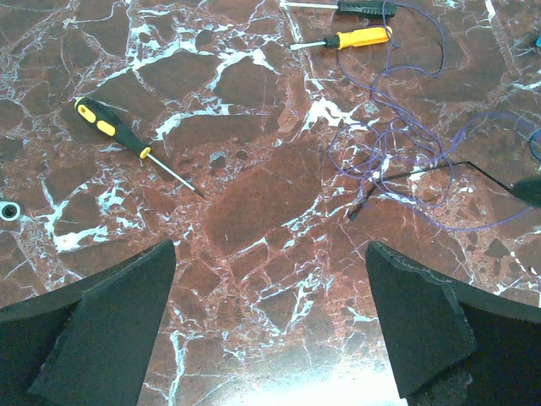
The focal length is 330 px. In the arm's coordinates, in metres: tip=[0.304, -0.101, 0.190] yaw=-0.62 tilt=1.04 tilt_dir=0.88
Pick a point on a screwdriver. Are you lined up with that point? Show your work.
Screwdriver: pixel (368, 35)
Where the gripper would land if lowered vertically: (242, 250)
Gap right in the picture ~ 0.147 m
Gap up in the picture ~ 0.255 m
Picture right, in the arm's axes = (cos(yaw), sin(yaw)) = (cos(-0.62), sin(-0.62)) = (0.814, -0.581)
Picture up, in the arm's axes = (-sin(yaw), cos(yaw)) = (0.581, 0.814)
Move = gap right * picture right + gap up * picture up = 0.147 * (0.814, -0.581) + 0.255 * (0.581, 0.814) = (0.268, 0.122) m
Target = tip + move = (0.304, -0.101) + (0.268, 0.122) = (0.572, 0.021) m
Distance to move = sqrt(0.268**2 + 0.122**2) = 0.294 m
Lined up (within 0.02 m)? 0.294 >= 0.02, so no
